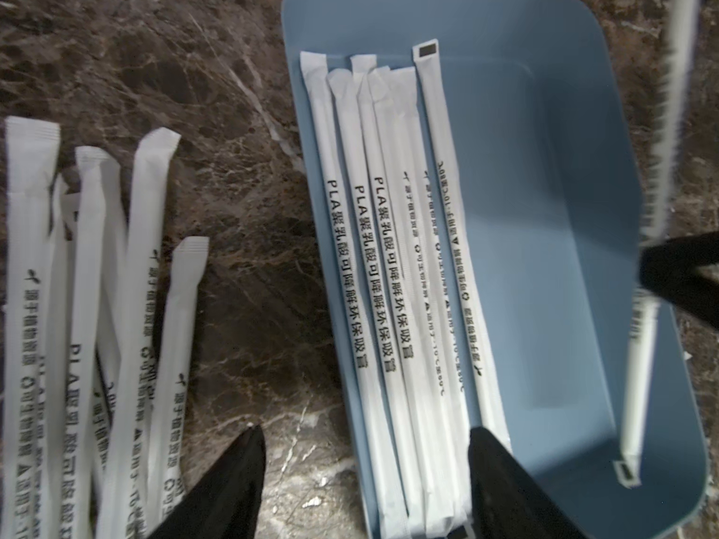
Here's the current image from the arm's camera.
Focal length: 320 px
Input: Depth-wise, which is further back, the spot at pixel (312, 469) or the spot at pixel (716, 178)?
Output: The spot at pixel (716, 178)
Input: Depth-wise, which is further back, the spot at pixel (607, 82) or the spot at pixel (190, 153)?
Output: The spot at pixel (607, 82)
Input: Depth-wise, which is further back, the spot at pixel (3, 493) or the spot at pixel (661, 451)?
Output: The spot at pixel (661, 451)
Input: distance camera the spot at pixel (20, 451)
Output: Approx. 117 mm
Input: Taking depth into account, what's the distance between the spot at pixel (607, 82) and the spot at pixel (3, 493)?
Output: Approx. 343 mm
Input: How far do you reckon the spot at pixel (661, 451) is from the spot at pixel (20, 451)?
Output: Approx. 308 mm
